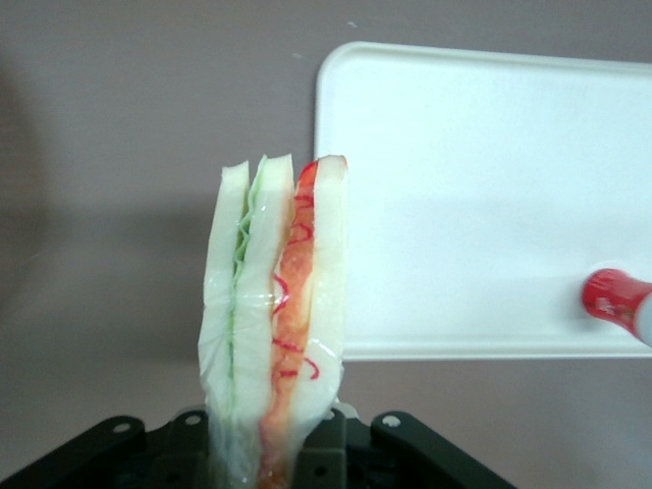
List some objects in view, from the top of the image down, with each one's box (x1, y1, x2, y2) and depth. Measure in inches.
1. white tray: [315, 43, 652, 360]; 13.6 in
2. red and white bottle: [582, 269, 652, 346]; 13.8 in

